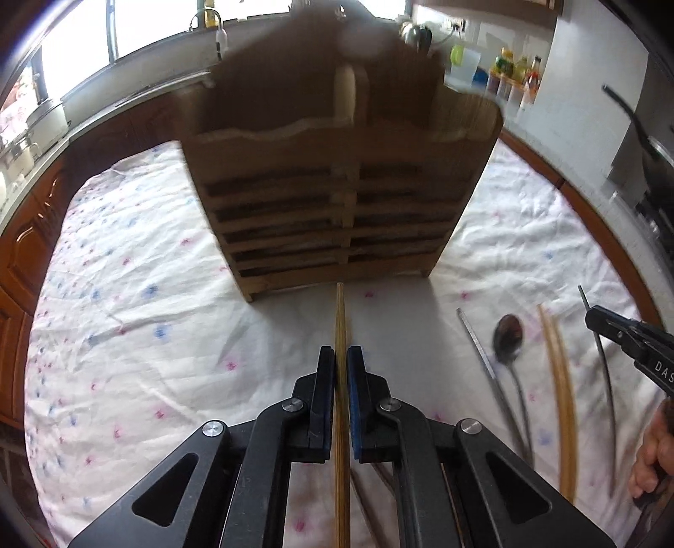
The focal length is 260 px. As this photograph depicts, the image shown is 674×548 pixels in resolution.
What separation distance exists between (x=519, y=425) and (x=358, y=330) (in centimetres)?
13.4

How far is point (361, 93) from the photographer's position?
0.074 metres

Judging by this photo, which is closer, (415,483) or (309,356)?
(415,483)

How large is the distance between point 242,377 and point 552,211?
1.389 feet

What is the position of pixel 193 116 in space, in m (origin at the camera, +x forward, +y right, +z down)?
(0.071, -0.057, -0.066)

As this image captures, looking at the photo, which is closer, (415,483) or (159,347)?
(415,483)

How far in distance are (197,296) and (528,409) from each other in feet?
0.831

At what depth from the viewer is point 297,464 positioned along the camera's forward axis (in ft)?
0.379

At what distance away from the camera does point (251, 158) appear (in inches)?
3.41

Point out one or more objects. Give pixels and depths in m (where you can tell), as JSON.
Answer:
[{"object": "utensil holder", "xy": [337, 210], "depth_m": 0.120}, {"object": "wooden chopstick", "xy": [339, 312]}, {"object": "metal spoon", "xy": [507, 337], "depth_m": 0.152}]

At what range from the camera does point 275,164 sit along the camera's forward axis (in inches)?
3.61

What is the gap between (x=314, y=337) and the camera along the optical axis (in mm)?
158

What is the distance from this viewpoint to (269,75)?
0.098 m

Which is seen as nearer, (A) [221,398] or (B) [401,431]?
(B) [401,431]

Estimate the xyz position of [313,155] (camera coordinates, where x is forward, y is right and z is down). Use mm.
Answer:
(92, -11, -52)

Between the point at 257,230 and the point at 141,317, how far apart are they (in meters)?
0.127

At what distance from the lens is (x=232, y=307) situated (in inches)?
6.50

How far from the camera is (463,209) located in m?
0.137
